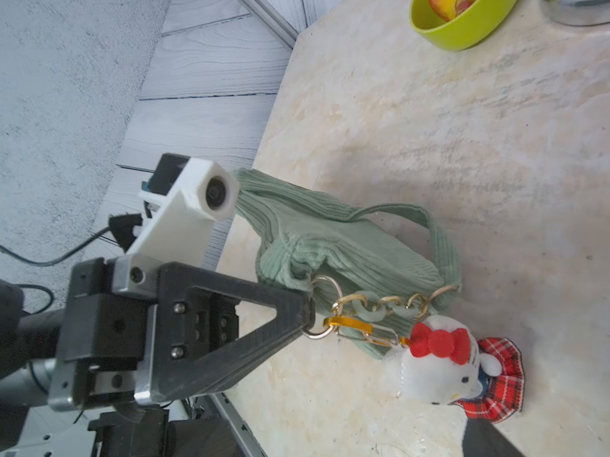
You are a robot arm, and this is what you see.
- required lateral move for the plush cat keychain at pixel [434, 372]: Right.
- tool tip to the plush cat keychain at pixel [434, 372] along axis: 4.8 centimeters.
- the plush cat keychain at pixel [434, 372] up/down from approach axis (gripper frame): Down 3.1 centimeters.
